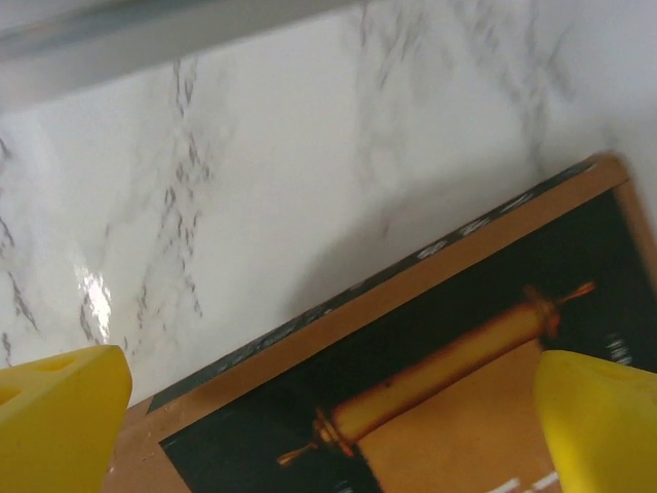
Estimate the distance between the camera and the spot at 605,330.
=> approx. 11.3 cm
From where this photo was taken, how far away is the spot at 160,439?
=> approx. 10.1 cm
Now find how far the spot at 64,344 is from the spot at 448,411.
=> approx. 10.7 cm
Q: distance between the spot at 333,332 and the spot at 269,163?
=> approx. 4.9 cm
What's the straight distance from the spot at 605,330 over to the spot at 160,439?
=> approx. 12.4 cm
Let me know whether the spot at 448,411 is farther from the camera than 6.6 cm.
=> yes
